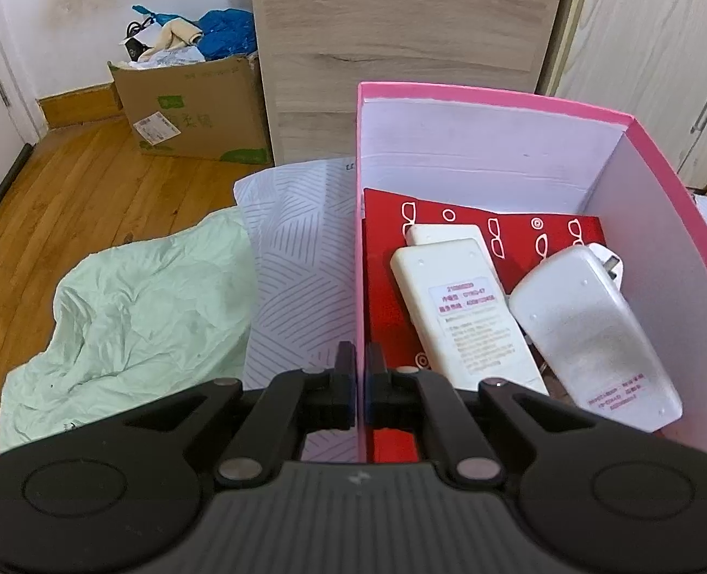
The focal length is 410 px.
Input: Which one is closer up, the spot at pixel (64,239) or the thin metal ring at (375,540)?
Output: No thin metal ring in view.
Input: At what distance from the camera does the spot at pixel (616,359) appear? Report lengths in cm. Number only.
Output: 17.9
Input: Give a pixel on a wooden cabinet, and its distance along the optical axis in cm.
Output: (405,30), 50.5 centimetres
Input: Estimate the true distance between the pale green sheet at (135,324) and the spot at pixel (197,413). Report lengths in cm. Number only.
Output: 63.5
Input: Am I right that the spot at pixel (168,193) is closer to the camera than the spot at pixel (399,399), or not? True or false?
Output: False.
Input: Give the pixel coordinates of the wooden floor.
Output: (53,193)
